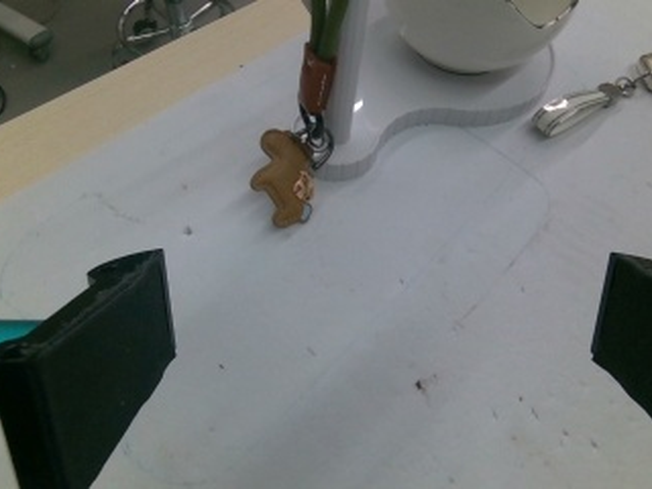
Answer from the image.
what is distance of the brown gingerbread-figure keychain at pixel (282,178) to the camera
A rough figure will do. 26cm
how far between the brown gingerbread-figure keychain at pixel (282,178) and point (155,119)
A rough figure will do. 11cm
I'm trying to figure out if point (129,123) or point (43,194) is closer to the camera. Which? point (43,194)
Looking at this photo, is point (616,392) or point (614,302) farther from where the picture was taken? point (616,392)
Estimate, in the real 3D scene, the distance from point (616,392) to point (614,302). A rough figure will do. 18cm
What's the length of the vector from point (143,76) to point (43,194)? A rough figure will do. 14cm
Figure out whether point (3,447) or point (155,119) is nearer the camera. point (3,447)
